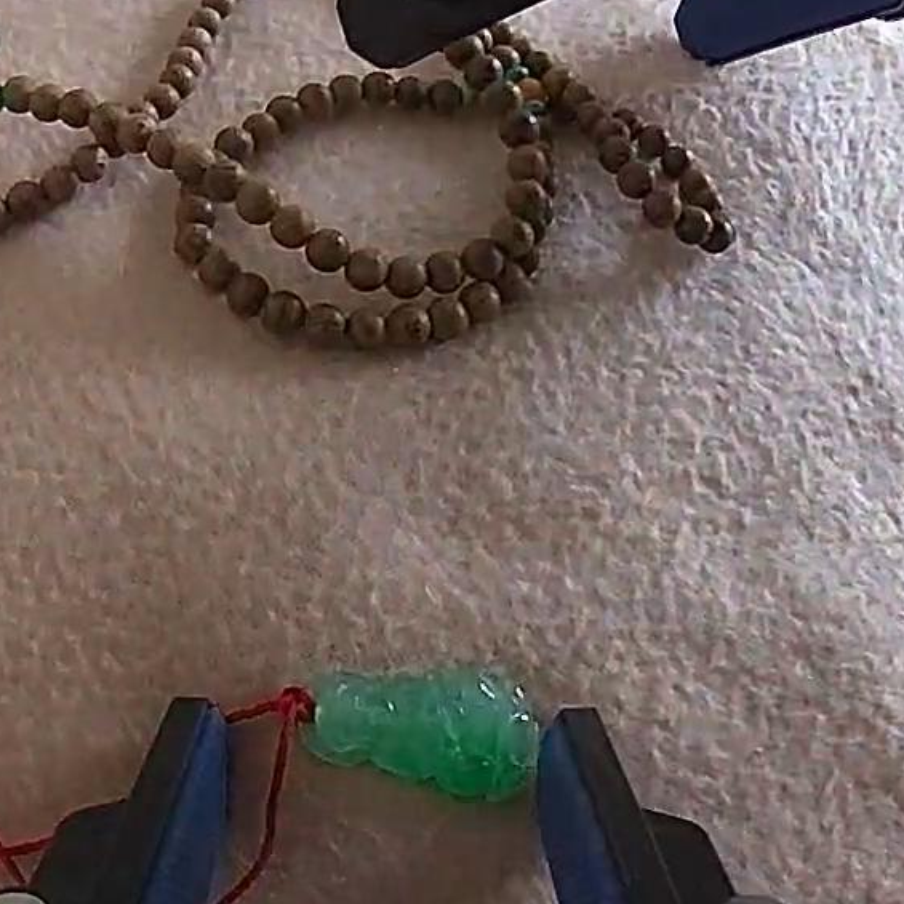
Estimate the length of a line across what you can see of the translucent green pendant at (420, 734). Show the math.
Physical span ≈ 1.5 cm
Endpoints: (417, 783), (424, 672)
Apparent span = √((424 - 417)² + (783 - 672)²) = 111 px
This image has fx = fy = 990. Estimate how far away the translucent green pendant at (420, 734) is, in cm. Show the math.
Distance from the camera = focal length · physical span / apparent span = 990 · 1.5 / 111 = 13.4 cm
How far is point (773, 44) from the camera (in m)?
0.185
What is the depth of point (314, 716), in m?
0.122
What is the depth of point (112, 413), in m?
0.138
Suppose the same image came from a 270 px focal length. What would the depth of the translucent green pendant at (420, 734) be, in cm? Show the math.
Distance from the camera = focal length · physical span / apparent span = 270 · 1.5 / 111 = 3.6 cm
